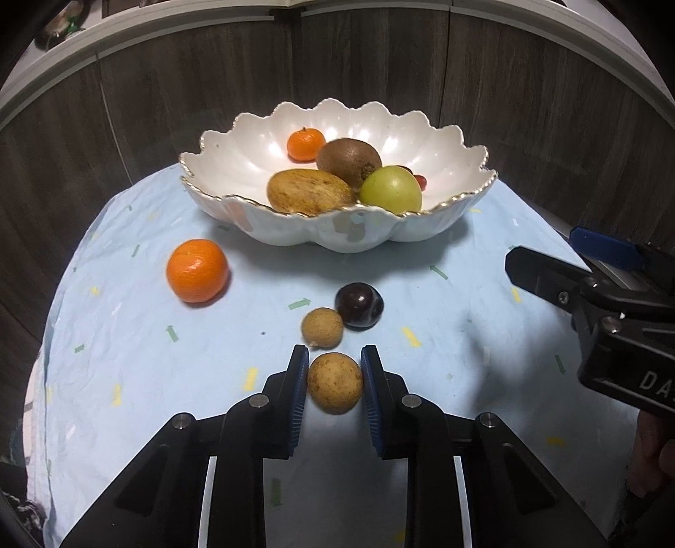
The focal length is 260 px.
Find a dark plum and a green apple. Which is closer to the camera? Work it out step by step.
Dark plum: at (360, 306), depth ≈ 13.8 cm
Green apple: at (391, 190), depth ≈ 17.0 cm
Depths: 13.8 < 17.0
Closer: dark plum
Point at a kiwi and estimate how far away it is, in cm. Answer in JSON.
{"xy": [349, 161], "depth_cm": 19.8}
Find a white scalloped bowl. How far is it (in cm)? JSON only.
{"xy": [295, 232], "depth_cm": 14.3}
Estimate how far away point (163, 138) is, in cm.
35.5
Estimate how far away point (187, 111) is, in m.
0.360
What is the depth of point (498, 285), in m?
0.168
